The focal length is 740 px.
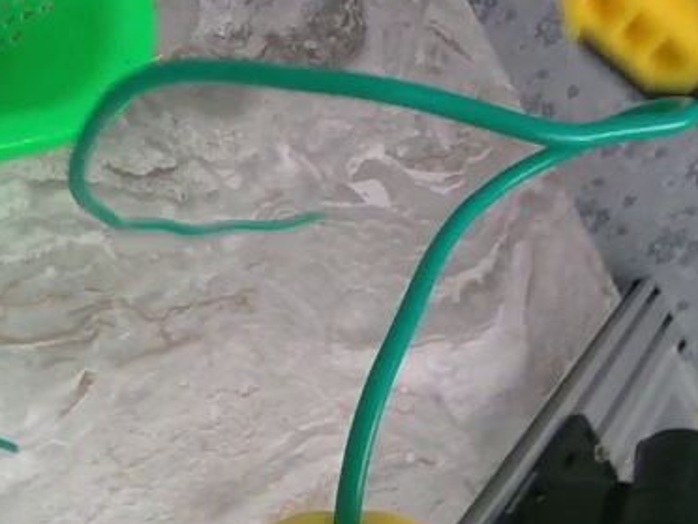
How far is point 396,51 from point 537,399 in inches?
10.87

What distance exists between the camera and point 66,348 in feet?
1.067

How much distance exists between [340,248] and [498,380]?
0.156 metres

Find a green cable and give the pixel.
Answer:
(381,393)

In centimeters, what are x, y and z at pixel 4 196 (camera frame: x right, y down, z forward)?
(-15.4, -2.9, 32.6)

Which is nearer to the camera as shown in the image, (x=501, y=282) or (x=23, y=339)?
(x=23, y=339)

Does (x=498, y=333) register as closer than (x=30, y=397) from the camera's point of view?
No

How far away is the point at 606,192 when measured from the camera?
0.708 metres

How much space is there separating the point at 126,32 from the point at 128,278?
0.403 feet

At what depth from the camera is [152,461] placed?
336 millimetres

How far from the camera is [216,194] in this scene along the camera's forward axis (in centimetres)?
40.4

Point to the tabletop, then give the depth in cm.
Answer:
(194, 393), 36.0 cm

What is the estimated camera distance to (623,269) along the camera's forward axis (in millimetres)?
731

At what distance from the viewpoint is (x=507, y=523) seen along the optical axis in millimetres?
476

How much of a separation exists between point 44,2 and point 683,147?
0.545 meters

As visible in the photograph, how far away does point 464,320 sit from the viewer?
513 millimetres

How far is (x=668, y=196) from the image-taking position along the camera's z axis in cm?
67.7

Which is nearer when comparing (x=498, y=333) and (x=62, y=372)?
(x=62, y=372)

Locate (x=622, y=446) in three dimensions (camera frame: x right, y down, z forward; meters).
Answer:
(0.222, 0.150, 0.599)
